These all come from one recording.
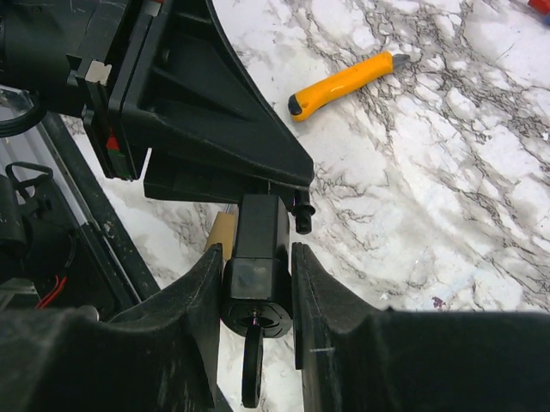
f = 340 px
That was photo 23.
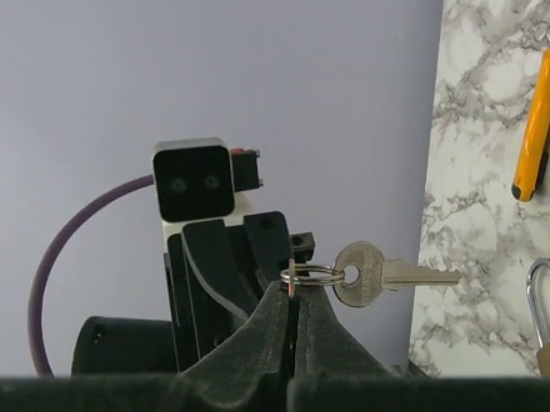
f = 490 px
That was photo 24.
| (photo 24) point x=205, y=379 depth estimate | 0.08 meters |
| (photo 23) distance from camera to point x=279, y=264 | 0.12 meters |
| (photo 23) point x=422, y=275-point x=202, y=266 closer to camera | point x=202, y=266 |
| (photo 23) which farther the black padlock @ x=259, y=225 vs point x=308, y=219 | point x=308, y=219 |
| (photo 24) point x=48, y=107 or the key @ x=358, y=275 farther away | point x=48, y=107 |
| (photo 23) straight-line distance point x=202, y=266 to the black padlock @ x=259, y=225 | 0.03 meters |
